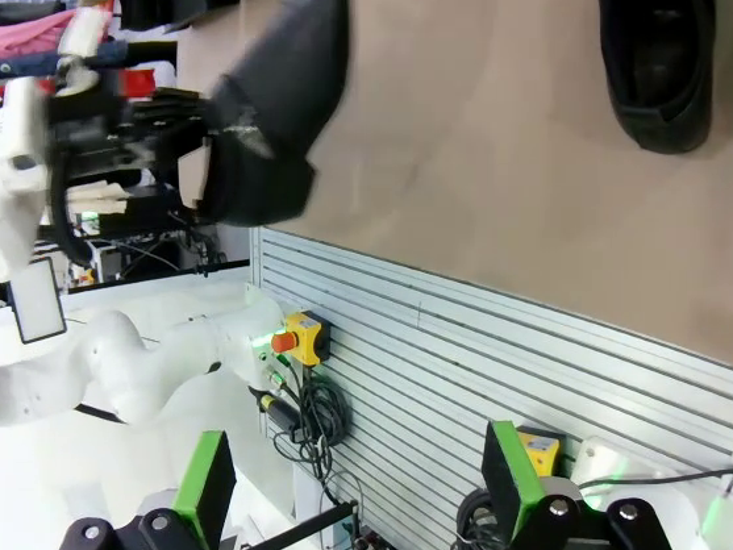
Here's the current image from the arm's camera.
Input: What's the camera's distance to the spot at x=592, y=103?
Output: Somewhere near 33.2cm.
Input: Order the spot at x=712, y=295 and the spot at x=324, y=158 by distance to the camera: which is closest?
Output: Pretty sure it's the spot at x=712, y=295.
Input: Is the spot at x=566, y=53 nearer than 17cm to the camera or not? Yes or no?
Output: no
